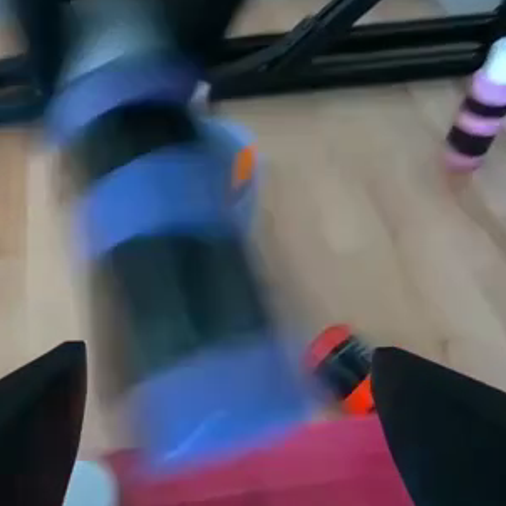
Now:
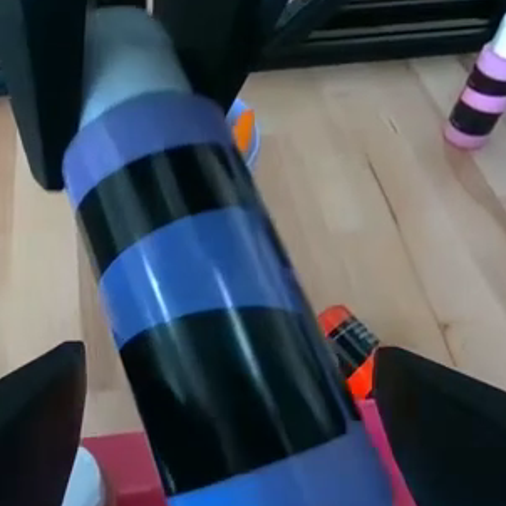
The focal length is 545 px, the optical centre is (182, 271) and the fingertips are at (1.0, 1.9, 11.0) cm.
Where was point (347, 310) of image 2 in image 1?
[348, 329]
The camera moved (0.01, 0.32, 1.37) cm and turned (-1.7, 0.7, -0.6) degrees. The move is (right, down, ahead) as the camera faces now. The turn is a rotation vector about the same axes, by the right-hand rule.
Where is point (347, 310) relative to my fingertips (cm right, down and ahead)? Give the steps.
Match in image 1: (348, 329)
Lens distortion: small
Corrected for the turn = (348, 329) rotated by (1.7, -0.7, 0.6) degrees = (340, 314)
Shift in x = 340 - 347 = -7 px, too small to triangulate
Depth ~ 30.9 cm
Right of the camera = (x - centre x) * depth / focal length = (347 - 182) * 30.9 / 545 = 9.4 cm
Down from the camera = (y - centre y) * depth / focal length = (310 - 271) * 30.9 / 545 = 2.2 cm
Offset = (right, down, depth) - fingertips = (9.4, 2.2, 30.9) - (1.0, 1.9, 11.0) = (8.4, 0.3, 19.9) cm
Would closing now pinch that exact spot? no
